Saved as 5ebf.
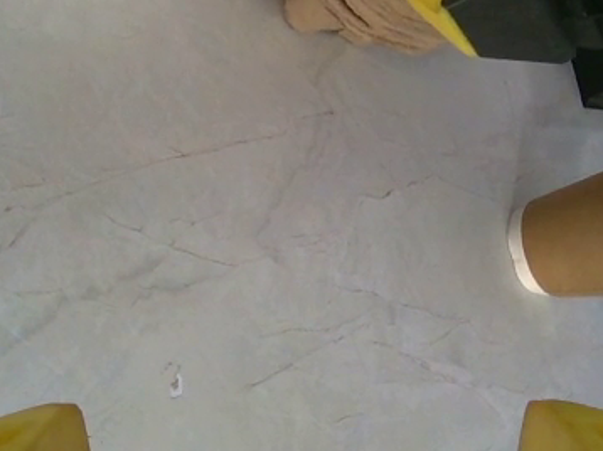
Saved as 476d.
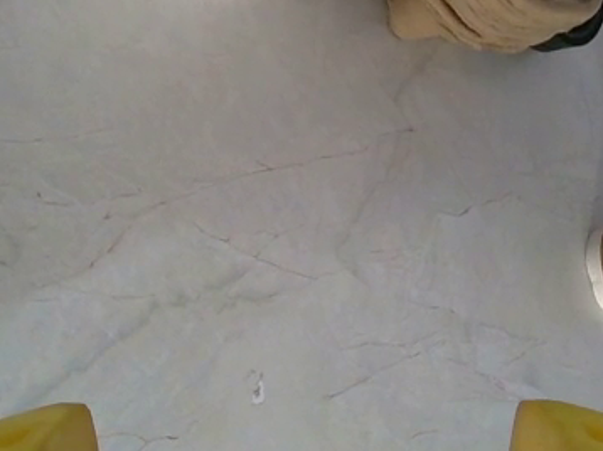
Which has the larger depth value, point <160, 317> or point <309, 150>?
Point <309, 150>
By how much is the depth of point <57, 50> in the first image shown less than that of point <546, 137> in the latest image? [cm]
17.4 centimeters
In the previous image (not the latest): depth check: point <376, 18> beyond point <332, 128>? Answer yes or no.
No
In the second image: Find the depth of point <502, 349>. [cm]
About 35.3 centimeters
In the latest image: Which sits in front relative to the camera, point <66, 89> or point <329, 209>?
Point <66, 89>
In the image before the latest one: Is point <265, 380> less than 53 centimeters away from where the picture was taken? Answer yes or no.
Yes
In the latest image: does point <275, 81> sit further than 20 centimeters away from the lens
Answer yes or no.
Yes
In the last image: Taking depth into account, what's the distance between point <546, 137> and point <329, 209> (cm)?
About 19.5 centimeters
